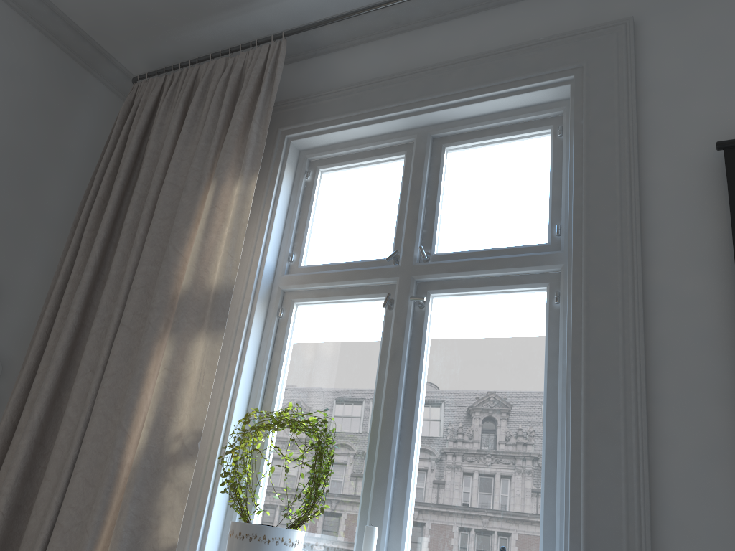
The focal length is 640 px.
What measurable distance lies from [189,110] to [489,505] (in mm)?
1748

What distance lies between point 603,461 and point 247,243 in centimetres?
141

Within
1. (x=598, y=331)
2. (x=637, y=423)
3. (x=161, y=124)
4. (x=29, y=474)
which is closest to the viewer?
(x=637, y=423)

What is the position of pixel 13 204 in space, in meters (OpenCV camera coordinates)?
(-1.40, -0.33, 2.51)

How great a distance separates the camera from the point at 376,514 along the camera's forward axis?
178 cm

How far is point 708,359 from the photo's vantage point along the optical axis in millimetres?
1487

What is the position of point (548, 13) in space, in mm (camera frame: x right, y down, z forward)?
(605, -912, 2124)

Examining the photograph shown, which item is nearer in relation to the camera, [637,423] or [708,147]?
[637,423]

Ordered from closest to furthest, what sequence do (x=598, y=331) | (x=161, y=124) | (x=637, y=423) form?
(x=637, y=423)
(x=598, y=331)
(x=161, y=124)

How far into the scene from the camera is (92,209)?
2.43 meters

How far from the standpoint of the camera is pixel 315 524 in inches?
75.1

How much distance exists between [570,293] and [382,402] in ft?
2.09

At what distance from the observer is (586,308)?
5.39 feet

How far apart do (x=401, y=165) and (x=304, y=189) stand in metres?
0.40

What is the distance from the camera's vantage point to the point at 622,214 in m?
1.70

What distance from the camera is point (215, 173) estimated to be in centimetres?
218

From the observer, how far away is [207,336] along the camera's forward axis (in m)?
1.93

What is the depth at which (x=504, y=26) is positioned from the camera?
2190 mm

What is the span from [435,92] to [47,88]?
166cm

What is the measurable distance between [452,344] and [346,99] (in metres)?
1.04

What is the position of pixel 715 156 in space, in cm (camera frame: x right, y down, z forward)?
(91, -34, 167)

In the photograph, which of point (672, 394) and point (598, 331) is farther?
point (598, 331)

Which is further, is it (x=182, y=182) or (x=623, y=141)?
(x=182, y=182)
